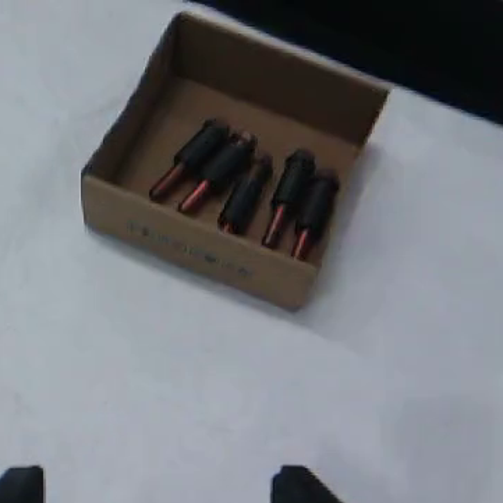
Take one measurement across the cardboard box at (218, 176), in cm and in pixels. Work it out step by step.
Physical size: about 16.4 cm
Edges: (183, 268), (270, 42)
Apparent size = sqrt((270 - 183)^2 + (268 - 42)^2) = 242 px
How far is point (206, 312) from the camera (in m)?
0.414
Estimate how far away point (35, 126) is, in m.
0.468
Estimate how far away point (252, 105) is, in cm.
49.1
